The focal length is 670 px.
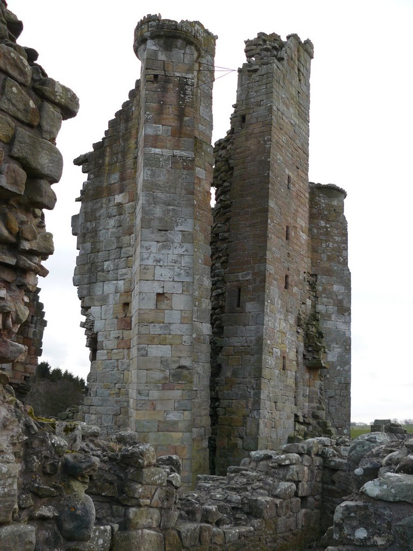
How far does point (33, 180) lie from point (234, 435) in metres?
9.86

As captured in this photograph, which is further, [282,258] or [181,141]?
[282,258]

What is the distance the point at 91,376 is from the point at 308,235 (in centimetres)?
881

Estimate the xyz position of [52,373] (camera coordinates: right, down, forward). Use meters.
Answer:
(-5.48, 3.47, 23.70)

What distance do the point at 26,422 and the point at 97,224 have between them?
9474mm

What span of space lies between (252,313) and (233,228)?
212 centimetres

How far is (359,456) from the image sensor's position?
769cm

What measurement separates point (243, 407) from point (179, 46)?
728 cm

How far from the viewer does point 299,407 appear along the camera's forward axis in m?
16.1

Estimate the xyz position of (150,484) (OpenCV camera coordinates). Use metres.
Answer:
(-0.49, 1.83, 5.84)

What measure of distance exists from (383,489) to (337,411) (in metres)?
14.4

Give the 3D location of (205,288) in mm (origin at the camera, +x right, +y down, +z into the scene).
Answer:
(-15, 250, 12641)

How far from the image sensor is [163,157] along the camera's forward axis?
490 inches

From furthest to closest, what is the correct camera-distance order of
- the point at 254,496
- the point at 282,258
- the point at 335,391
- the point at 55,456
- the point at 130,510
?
the point at 335,391, the point at 282,258, the point at 254,496, the point at 130,510, the point at 55,456

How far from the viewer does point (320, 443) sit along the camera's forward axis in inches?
370

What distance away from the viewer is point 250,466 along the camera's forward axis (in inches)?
345

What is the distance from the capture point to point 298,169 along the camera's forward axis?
1656 centimetres

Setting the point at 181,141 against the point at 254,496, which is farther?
the point at 181,141

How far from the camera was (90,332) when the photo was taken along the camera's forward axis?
1337cm

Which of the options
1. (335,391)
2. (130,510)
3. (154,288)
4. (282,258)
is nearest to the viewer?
(130,510)

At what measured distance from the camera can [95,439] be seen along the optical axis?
20.3ft

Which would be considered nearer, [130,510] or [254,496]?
[130,510]

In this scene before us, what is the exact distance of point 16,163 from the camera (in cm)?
466
